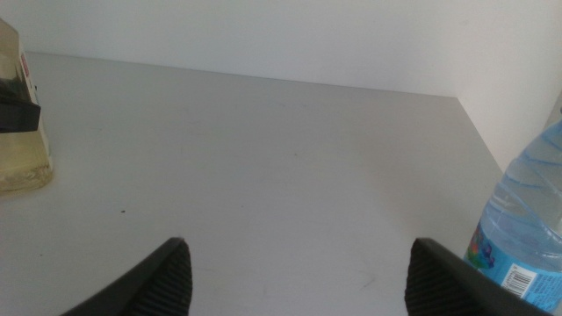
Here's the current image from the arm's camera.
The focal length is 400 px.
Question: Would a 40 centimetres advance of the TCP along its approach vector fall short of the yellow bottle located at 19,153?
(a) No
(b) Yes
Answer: (a) No

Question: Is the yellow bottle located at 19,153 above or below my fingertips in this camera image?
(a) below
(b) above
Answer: (b) above

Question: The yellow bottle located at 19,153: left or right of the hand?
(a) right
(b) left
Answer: (b) left

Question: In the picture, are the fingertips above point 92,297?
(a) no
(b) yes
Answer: (b) yes

